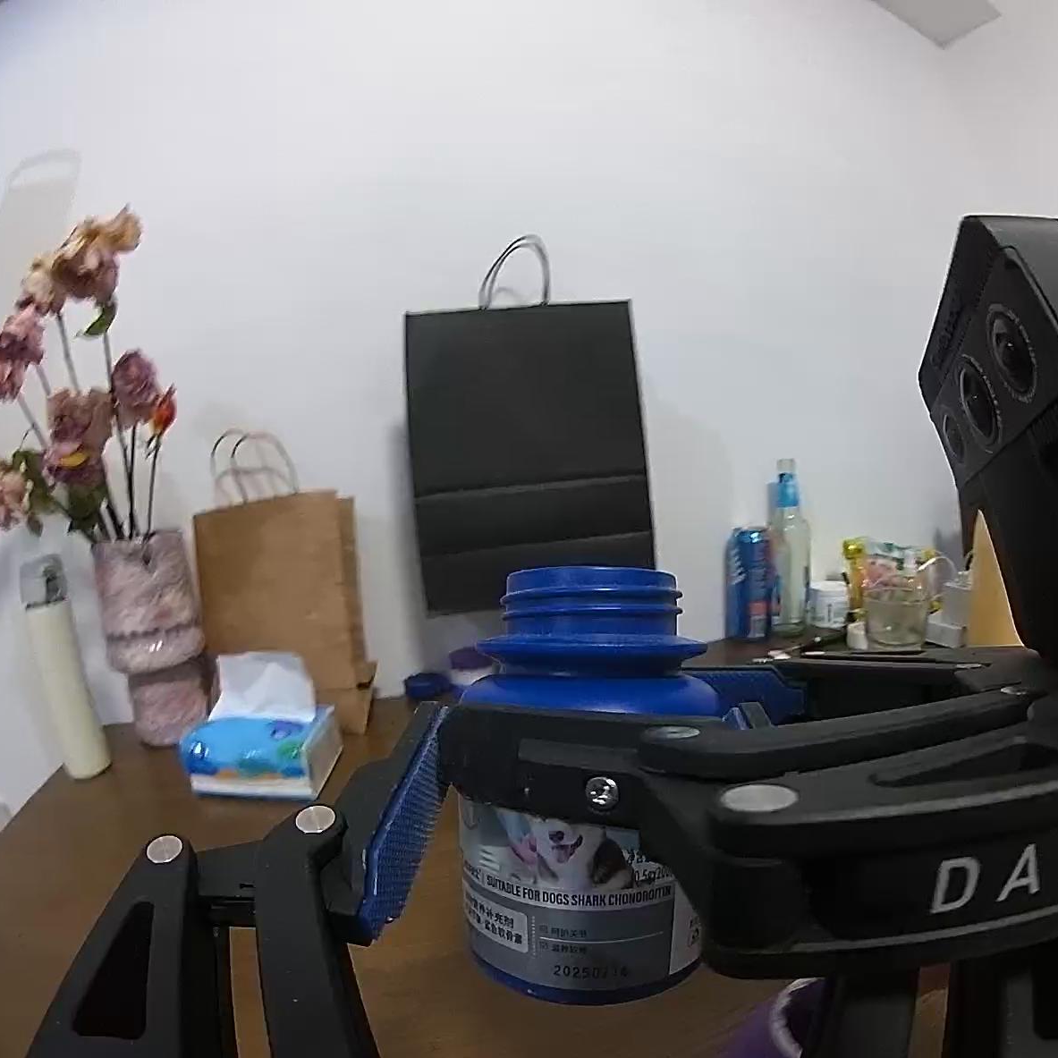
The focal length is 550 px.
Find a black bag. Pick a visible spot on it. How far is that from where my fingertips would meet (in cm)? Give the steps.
Where the fingertips would meet: at (586, 713), depth ≈ 13.1 cm
Black bag: at (529, 456), depth ≈ 55.9 cm
Ahead = object depth − fingertip depth = 55.9 − 13.1 = 42.8 cm
Right of the fingertips ≈ -6.0 cm
Down from the fingertips ≈ -15.1 cm
Total distance = √(ahead² + right² + down²) = √(42.8² + (-6.0)² + (-15.1)²) = 45.8 cm
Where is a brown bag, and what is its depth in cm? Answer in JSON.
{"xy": [279, 589], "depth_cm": 53.3}
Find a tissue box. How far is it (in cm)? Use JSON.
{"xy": [262, 751], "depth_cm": 39.0}
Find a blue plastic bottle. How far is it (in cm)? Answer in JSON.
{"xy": [582, 679], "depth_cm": 10.9}
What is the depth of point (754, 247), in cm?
73.5
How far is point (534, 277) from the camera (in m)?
0.641
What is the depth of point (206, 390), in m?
0.528
